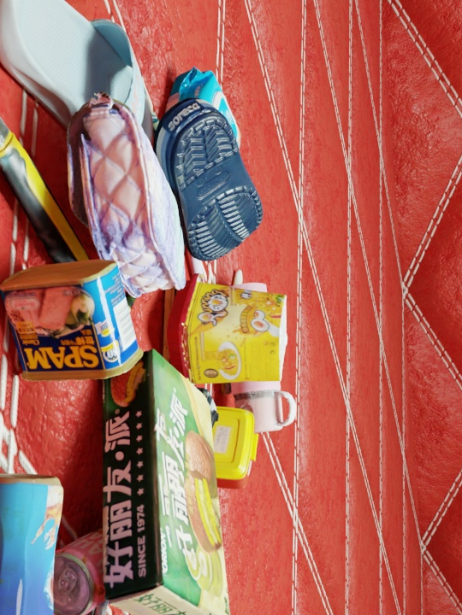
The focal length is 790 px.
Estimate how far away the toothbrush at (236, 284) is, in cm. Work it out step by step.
Edge pixels: (238, 269), (226, 395)
Physical span across the view ≈ 17.8 cm
Apparent span = √((238 - 226)² + (395 - 269)²) = 127 px
Distance from the camera = focal length × physical span / apparent span = 790 × 17.8 / 127 = 110.7 cm
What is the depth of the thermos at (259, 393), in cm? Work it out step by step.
Edge pixels: (240, 270), (261, 432)
Physical span across the view ≈ 21.9 cm
Apparent span = √((261 - 240)² + (432 - 270)²) = 163 px
Distance from the camera = focal length × physical span / apparent span = 790 × 21.9 / 163 = 106.1 cm
